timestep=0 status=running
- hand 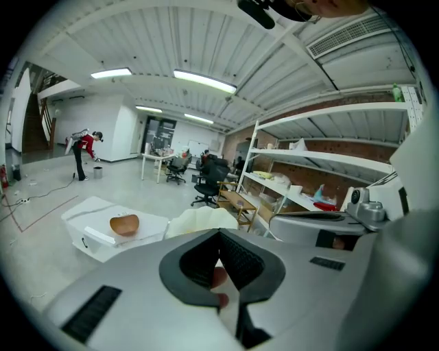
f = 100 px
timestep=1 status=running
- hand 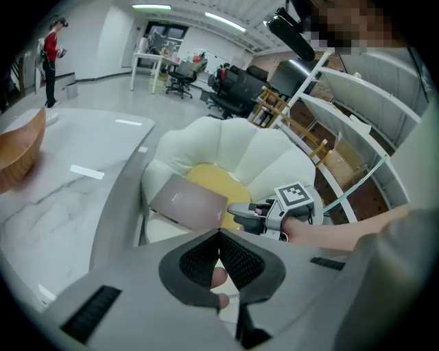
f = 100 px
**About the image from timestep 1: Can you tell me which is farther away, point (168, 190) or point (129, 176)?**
Point (168, 190).

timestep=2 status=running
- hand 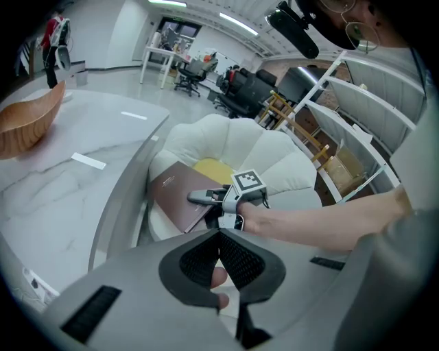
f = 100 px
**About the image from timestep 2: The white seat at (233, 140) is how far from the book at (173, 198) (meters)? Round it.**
0.5 m.

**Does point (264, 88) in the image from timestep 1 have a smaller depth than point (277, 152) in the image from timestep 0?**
Yes.

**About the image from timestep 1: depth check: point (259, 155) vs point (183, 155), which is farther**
Point (259, 155).

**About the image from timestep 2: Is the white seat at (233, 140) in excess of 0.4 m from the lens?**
Yes.

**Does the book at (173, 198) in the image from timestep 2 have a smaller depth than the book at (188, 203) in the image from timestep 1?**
Yes.

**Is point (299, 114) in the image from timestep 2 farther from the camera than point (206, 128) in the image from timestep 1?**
Yes.

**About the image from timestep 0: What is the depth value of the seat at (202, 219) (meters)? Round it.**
1.2 m.

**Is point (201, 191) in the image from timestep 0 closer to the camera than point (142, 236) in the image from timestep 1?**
No.

